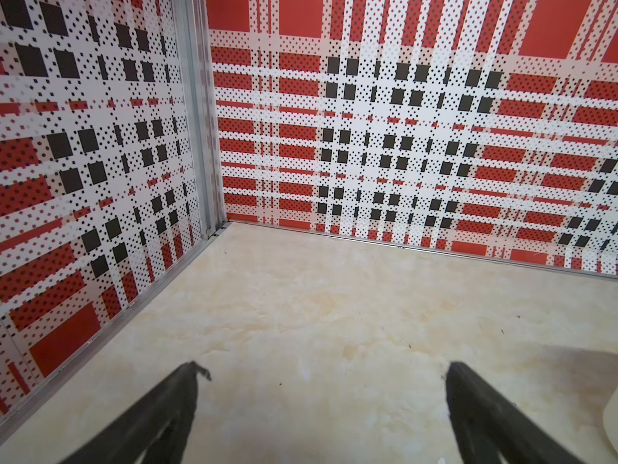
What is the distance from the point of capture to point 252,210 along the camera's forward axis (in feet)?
1.857

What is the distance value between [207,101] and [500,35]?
482mm

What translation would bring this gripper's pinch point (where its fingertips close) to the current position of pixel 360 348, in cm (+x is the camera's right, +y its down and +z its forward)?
(5.5, 7.2, 19.2)

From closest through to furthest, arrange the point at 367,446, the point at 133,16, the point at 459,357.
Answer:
the point at 367,446 → the point at 459,357 → the point at 133,16

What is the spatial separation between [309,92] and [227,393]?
1.409 feet

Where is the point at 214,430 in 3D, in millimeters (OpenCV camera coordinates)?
(-76, 149, 213)

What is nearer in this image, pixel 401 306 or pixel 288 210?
pixel 401 306

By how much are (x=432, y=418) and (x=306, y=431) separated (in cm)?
11.1

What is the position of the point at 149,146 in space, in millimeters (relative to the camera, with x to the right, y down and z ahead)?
(-230, -116, 381)

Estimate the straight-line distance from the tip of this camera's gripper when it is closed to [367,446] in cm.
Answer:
16.1

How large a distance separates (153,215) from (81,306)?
0.470 feet

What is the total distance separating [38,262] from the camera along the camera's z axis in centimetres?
26.7

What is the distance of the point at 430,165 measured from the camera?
1.535 ft

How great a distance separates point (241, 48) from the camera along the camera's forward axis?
441mm

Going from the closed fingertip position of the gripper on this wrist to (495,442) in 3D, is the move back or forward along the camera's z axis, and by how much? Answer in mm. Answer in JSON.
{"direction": "back", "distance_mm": 28}

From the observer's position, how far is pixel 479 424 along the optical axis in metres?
0.074

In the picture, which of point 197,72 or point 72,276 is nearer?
point 72,276

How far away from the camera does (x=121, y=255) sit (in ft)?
1.189

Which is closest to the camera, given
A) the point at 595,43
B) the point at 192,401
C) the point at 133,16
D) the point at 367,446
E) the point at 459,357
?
the point at 192,401

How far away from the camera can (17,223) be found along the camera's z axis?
0.246 metres

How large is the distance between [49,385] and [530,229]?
73.8 centimetres

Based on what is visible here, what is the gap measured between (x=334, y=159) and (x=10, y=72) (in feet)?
1.317

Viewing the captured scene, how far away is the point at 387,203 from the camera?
51.1 centimetres

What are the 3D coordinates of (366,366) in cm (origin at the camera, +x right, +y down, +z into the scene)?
(6.0, 13.1, 27.0)

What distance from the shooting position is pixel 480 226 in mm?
493

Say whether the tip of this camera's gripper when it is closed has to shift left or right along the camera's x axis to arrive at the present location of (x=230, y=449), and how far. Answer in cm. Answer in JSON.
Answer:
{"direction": "left", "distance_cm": 6.3}
